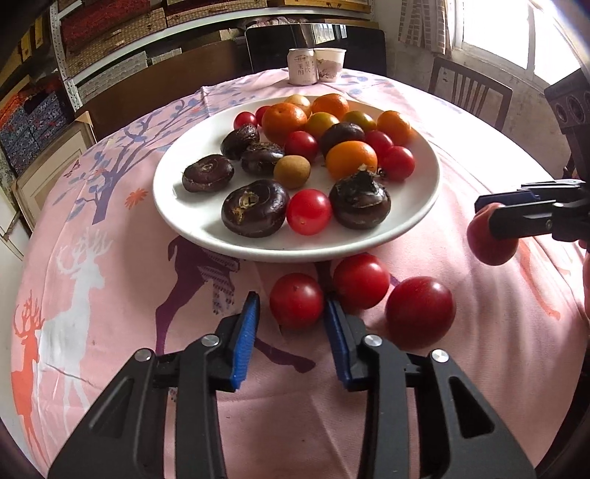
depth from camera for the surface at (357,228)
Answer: In camera coordinates, the surface at (357,228) has a depth of 13.9 cm.
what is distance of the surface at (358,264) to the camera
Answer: The depth of the surface at (358,264) is 11.2 cm.
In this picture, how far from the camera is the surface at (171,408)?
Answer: From the viewpoint of this photo, the surface at (171,408) is 9.0 cm away.
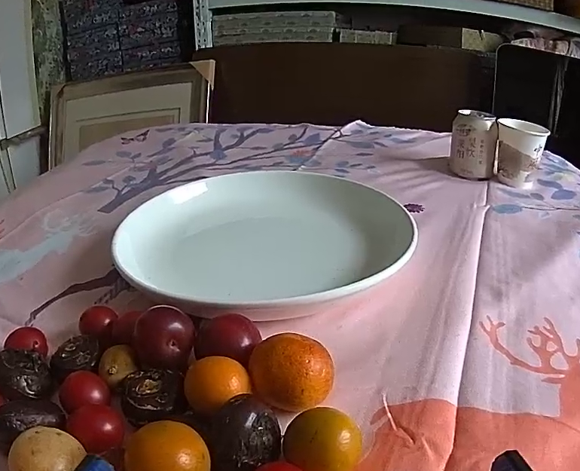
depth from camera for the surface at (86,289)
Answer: In camera coordinates, the surface at (86,289) has a depth of 37.6 cm.
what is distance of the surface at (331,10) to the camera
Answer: The depth of the surface at (331,10) is 141.7 cm.
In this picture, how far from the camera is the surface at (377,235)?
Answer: From the viewpoint of this photo, the surface at (377,235) is 41.4 cm away.
